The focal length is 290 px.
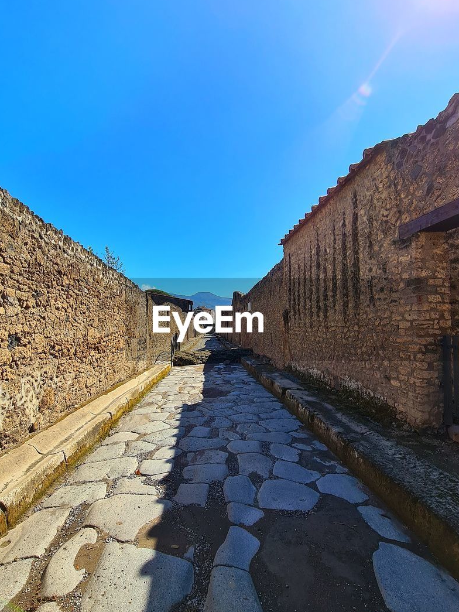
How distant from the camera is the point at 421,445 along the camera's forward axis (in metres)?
2.70

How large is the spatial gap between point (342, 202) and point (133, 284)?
4.83 m

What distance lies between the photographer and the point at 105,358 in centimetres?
492

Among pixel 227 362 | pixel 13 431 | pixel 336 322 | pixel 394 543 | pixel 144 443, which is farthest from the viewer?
pixel 227 362

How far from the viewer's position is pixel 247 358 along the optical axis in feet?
36.6

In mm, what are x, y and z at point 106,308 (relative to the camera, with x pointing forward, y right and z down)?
(5092, -2222, 65)

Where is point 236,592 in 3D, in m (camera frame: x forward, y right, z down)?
(1.42, 0.03, 1.47)

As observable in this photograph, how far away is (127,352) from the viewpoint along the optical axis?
6367 mm

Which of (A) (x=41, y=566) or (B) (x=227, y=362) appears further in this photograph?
(B) (x=227, y=362)

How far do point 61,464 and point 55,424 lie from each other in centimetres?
69

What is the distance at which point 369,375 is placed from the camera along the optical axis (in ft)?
12.7

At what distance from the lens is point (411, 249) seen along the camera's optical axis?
3172 millimetres

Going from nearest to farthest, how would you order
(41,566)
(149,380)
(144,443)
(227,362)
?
(41,566)
(144,443)
(149,380)
(227,362)

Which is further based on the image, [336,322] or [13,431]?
[336,322]

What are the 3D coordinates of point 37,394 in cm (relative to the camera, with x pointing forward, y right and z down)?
(285, -201, 93)

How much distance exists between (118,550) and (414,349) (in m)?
3.07

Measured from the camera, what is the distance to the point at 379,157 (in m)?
3.77

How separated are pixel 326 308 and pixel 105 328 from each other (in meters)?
3.91

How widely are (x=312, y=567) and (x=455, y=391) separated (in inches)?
86.8

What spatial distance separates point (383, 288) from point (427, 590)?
279 cm

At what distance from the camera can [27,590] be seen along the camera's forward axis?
4.52 feet

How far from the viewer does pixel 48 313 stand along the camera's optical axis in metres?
3.15

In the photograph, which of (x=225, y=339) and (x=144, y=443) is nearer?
(x=144, y=443)
